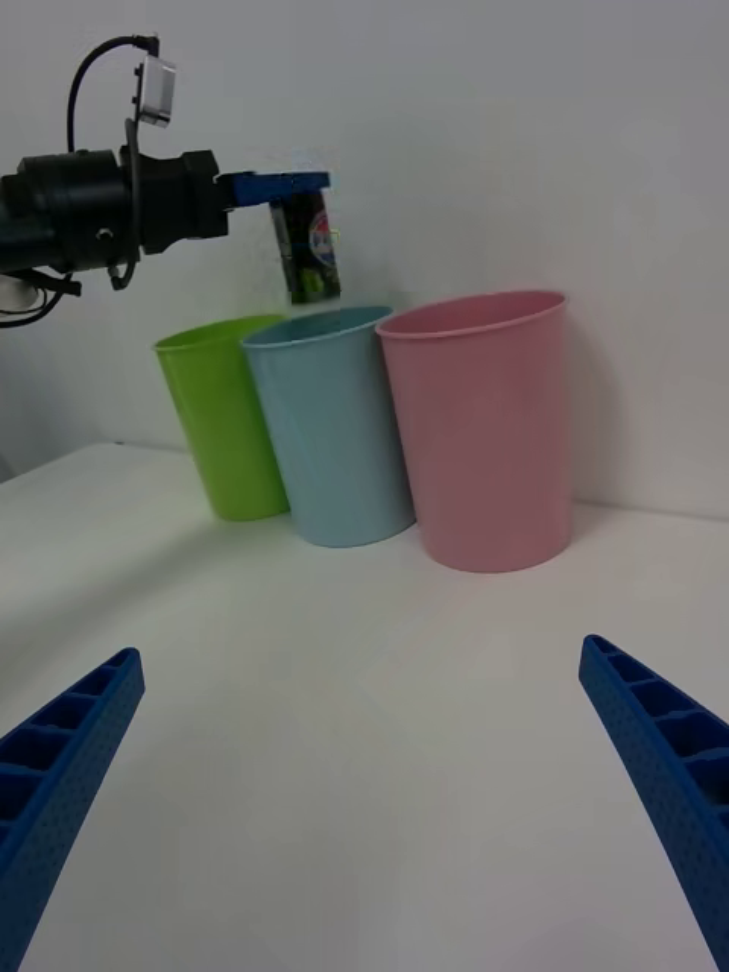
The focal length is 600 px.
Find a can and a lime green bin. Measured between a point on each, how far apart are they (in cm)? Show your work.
Can: at (306, 252), depth: about 51.1 cm
Lime green bin: at (228, 415), depth: about 63.2 cm
Offset in the image plane: about 15.5 cm
Depth offset = 63.2 - 51.1 = 12.1 cm
Total distance = sqrt(offset in the image plane^2 + depth offset^2) = sqrt(15.5^2 + 12.1^2) = 19.7 cm
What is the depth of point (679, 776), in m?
0.098
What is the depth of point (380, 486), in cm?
57.0
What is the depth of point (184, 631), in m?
0.519
